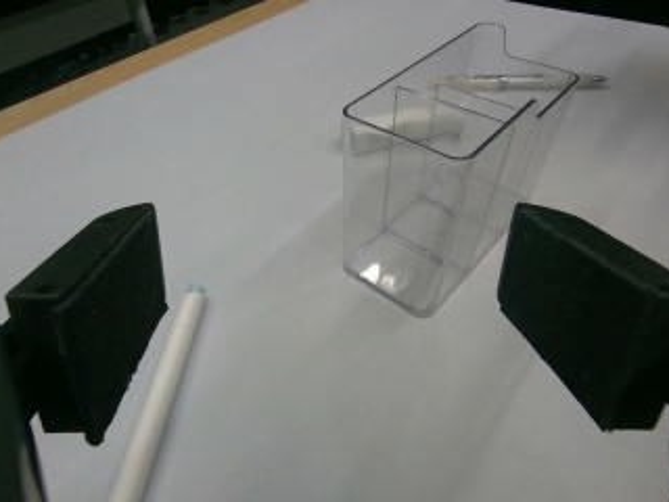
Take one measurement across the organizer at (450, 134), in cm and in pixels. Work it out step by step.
Actual size: about 15.5 cm
Opposite edges: (356, 275), (505, 48)
Size in the image = sqrt((505 - 356)^2 + (275 - 48)^2) = 272 px
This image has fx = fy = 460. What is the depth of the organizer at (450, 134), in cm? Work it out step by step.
Depth = focal length * actual size / size in the image = 460 * 15.5 / 272 = 26.2 cm
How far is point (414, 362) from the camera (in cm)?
22.3
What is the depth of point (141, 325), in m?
0.09
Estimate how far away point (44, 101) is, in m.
0.48
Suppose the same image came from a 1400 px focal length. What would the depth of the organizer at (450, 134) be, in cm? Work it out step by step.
Depth = focal length * actual size / size in the image = 1400 * 15.5 / 272 = 79.8 cm
